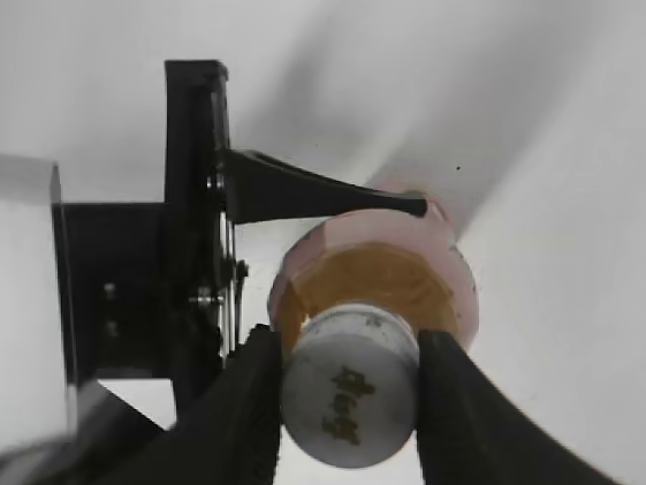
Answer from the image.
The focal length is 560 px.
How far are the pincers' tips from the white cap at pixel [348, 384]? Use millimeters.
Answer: 18 mm
